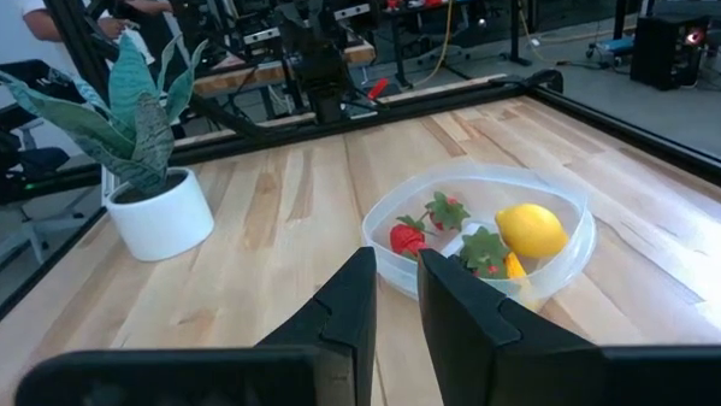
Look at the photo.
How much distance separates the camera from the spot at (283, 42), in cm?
52
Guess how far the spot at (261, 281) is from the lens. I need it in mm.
378
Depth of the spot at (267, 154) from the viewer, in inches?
27
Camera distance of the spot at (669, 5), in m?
2.84
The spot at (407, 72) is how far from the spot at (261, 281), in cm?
394
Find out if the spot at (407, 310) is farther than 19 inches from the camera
nope
